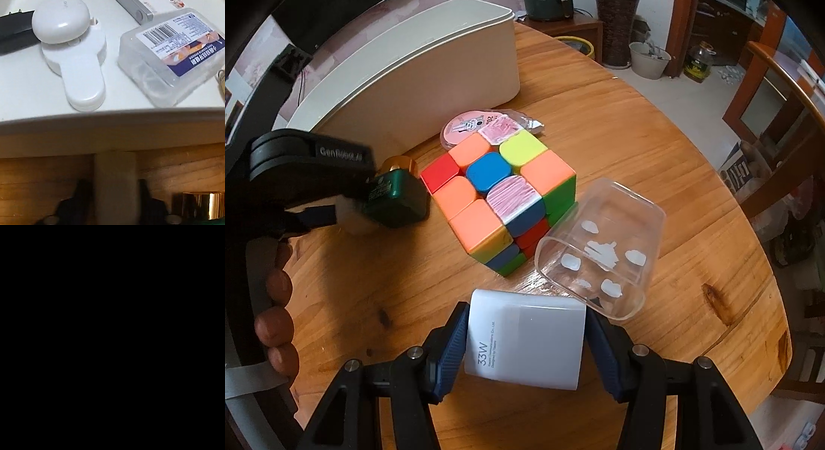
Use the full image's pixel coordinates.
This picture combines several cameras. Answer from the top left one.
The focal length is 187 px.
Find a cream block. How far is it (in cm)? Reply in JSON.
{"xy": [115, 202], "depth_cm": 10.2}
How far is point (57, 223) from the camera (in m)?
0.077
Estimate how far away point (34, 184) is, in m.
0.123
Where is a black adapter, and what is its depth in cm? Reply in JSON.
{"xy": [10, 31], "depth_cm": 12.9}
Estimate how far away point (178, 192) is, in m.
0.122
